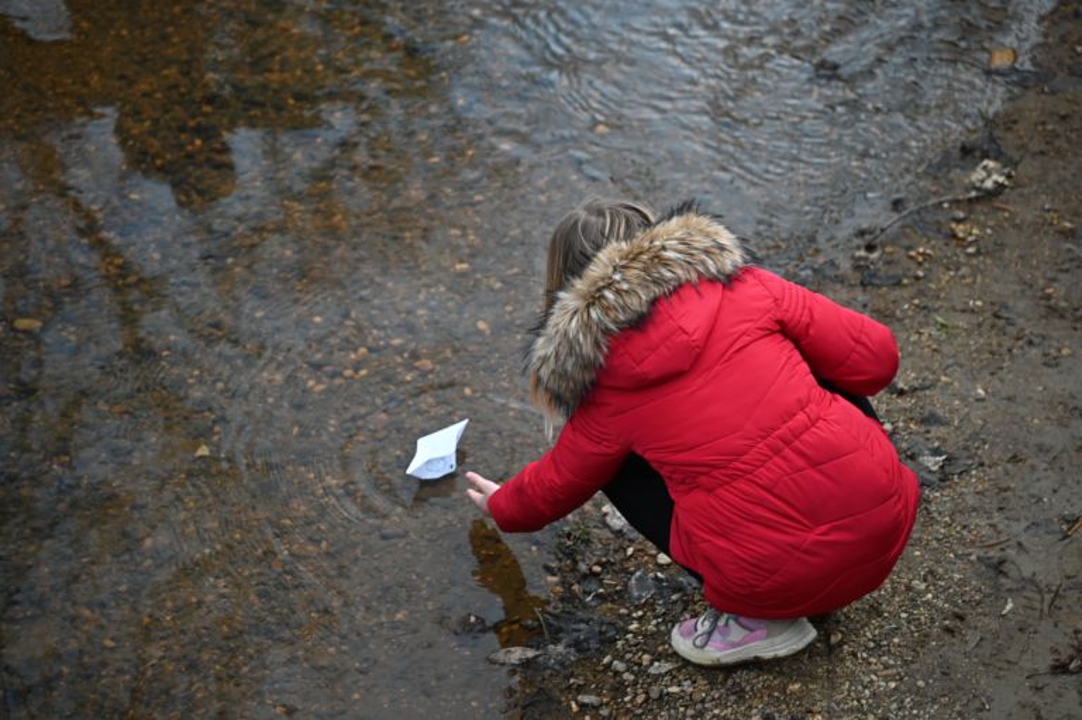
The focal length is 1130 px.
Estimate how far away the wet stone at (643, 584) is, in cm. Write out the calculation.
Endpoints: (642, 569), (642, 603)
Real size ≈ 10.1 cm
Apparent size = 603 - 569 = 34 px
Distance from the camera = focal length · real size / apparent size = 1130 · 10.1 / 34 = 335.7 cm
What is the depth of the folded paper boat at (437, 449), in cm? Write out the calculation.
Endpoints: (407, 474), (468, 420)
Real size ≈ 27.0 cm
Apparent size = √((468 - 407)² + (474 - 420)²) = 81 px
Distance from the camera = focal length · real size / apparent size = 1130 · 27.0 / 81 = 376.7 cm
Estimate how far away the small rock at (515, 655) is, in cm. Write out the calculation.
Endpoints: (488, 658), (541, 653)
Real size ≈ 15.3 cm
Apparent size = √((541 - 488)² + (658 - 653)²) = 53 px
Distance from the camera = focal length · real size / apparent size = 1130 · 15.3 / 53 = 326.2 cm
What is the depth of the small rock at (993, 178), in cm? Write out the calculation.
Endpoints: (969, 176), (1013, 176)
Real size ≈ 18.7 cm
Apparent size = 1013 - 969 = 44 px
Distance from the camera = focal length · real size / apparent size = 1130 · 18.7 / 44 = 480.2 cm
